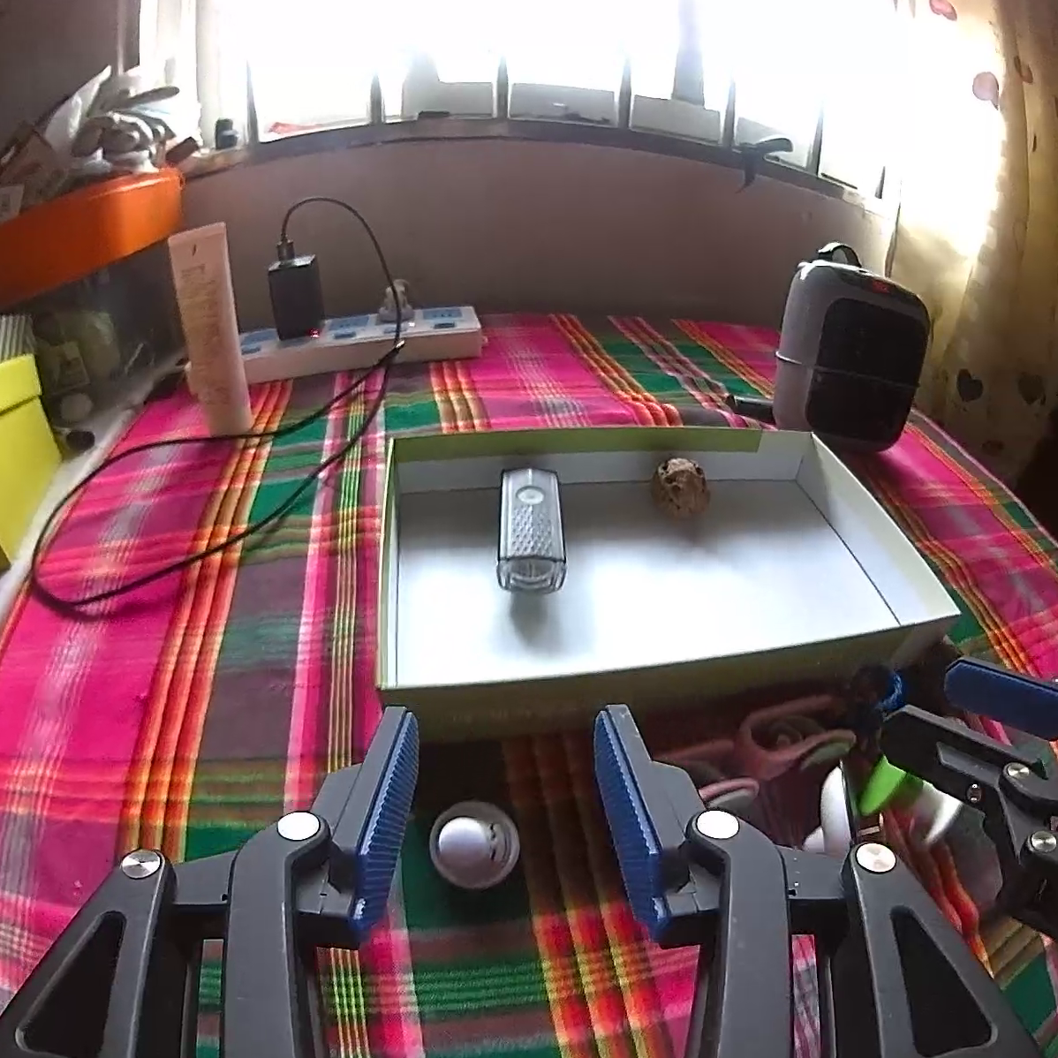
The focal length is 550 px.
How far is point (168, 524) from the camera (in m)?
0.262
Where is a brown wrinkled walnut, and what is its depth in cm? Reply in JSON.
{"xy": [679, 482], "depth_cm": 25.1}
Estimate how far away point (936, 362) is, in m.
0.583
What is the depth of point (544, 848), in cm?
15.4
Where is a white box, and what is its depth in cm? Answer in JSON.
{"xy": [792, 582], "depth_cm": 23.6}
